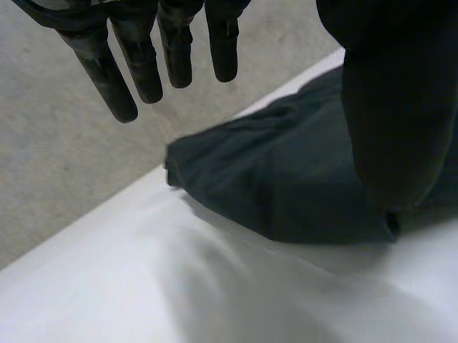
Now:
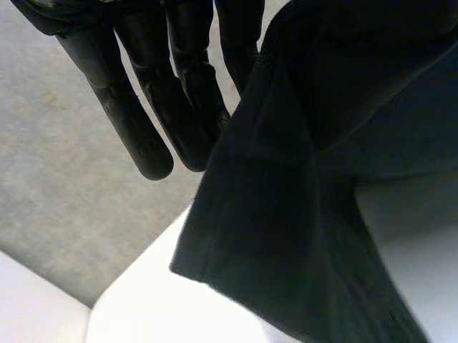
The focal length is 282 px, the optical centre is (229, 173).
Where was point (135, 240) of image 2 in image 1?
[10, 241]
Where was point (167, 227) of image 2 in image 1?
[62, 230]
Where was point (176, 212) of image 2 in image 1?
[78, 212]
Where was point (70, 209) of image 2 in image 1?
out of view
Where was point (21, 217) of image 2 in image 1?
out of view
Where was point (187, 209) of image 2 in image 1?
[94, 210]
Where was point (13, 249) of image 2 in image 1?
out of view
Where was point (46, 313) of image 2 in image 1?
out of view
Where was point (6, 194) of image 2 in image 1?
out of view
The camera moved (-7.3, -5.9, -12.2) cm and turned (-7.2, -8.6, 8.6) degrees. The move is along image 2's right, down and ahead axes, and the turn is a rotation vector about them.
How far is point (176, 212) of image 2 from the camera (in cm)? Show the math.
Same point in image 1: (78, 212)
Lens distortion: small
Corrected for the turn = (78, 212) rotated by (7.2, 8.6, -8.6) degrees = (134, 192)
Parallax in x = 134 - 176 = -42 px
Pixels from centre = 134 - 229 = -95 px
Depth = (focal length × move right - pixels from centre × move ahead) / parallax = (282 × (-7.3) - (-95) × (-12.2)) / (-42) = (-2058.6 - 1159) / (-42) = -3217.6 / (-42) = 76.6 cm
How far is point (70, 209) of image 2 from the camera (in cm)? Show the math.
Same point in image 1: out of view, so can't triangulate
Depth ≈ 66.7 cm
